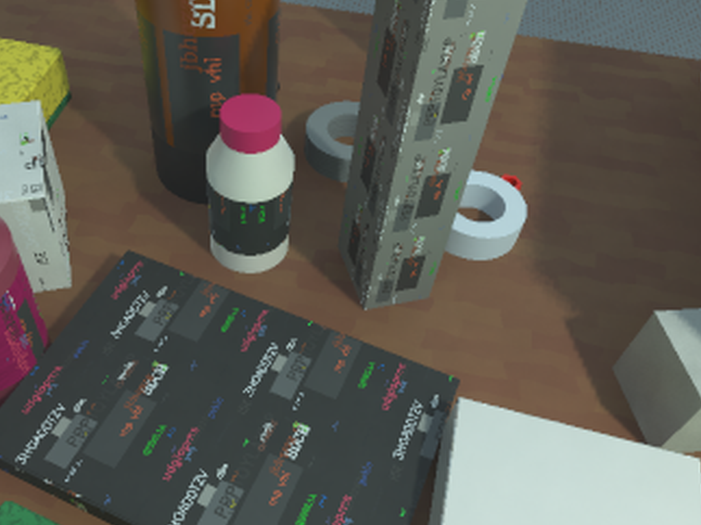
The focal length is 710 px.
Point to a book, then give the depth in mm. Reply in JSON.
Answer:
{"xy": [231, 439], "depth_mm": 316}

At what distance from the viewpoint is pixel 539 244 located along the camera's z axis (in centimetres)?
44.2

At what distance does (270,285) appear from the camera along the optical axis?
39.7 cm

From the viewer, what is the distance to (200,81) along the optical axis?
1.199 feet

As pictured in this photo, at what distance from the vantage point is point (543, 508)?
0.971 ft

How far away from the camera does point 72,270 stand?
15.25 inches

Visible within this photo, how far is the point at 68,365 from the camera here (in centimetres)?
32.9

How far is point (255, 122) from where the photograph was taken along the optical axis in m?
0.34

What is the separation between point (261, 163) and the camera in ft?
1.15
